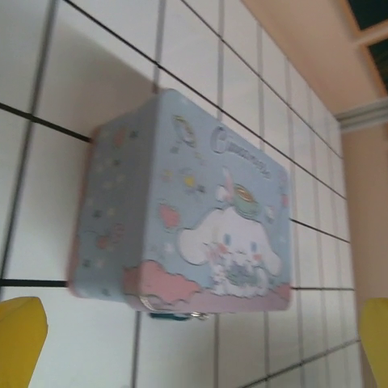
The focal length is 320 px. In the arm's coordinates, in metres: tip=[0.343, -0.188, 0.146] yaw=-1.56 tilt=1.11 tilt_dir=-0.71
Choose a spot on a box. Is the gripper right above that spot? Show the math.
Box: at (192, 203)
Going straight down, the gripper lands at: (5, 299)
Error right in the picture ≈ 0.067 m
Error up in the picture ≈ 0.056 m
Picture right, in the arm's axes = (cos(yaw), sin(yaw)) = (cos(-1.56), sin(-1.56)) = (0.011, -1.000)
Picture up, in the arm's axes = (-sin(yaw), cos(yaw)) = (1.000, 0.011)
Move = error right × picture right + error up × picture up = 0.067 × (0.011, -1.000) + 0.056 × (1.000, 0.011) = (0.057, -0.066) m
New position = tip + move = (0.343, -0.188) + (0.057, -0.066) = (0.400, -0.254) m
Length of the move = √(0.057² + (-0.066)²) = 0.087 m
Lined up (within 0.02 m)? 0.087 ≥ 0.02, so no
